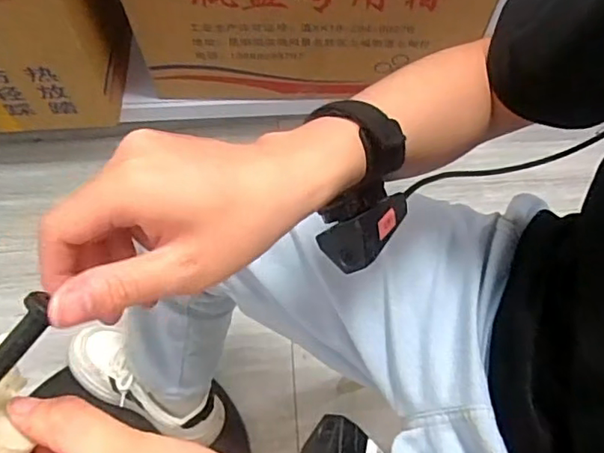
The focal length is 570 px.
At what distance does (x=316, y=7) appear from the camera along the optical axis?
0.85 metres

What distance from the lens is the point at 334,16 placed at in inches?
34.05

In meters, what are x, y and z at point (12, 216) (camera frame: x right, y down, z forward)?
(-0.589, -0.030, 1.194)

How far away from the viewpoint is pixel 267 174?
271 millimetres

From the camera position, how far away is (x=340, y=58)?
3.148ft

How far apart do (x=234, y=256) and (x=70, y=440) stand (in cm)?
9.8

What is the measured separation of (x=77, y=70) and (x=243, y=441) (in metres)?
0.66

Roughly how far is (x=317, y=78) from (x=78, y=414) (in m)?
0.85

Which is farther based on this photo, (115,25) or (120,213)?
(115,25)

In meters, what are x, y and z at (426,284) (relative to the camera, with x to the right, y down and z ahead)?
(0.111, 0.048, 0.507)

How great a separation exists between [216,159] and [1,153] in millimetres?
1144

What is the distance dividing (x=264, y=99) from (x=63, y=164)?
18.49 inches

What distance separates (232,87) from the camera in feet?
3.46

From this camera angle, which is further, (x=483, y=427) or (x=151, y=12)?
(x=151, y=12)

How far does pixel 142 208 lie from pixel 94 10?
2.453 feet

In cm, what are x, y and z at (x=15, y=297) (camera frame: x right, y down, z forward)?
(-53.1, 12.3, 110.9)

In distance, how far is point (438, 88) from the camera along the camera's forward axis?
0.36m

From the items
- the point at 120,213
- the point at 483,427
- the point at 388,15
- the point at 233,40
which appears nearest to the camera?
the point at 120,213

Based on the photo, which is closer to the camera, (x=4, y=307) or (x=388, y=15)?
(x=388, y=15)

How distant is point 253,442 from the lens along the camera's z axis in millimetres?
1021

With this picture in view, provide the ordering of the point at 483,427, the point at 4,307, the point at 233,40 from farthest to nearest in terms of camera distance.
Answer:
the point at 4,307 → the point at 233,40 → the point at 483,427

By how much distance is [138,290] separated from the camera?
0.24 meters

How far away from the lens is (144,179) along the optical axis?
23.8 centimetres
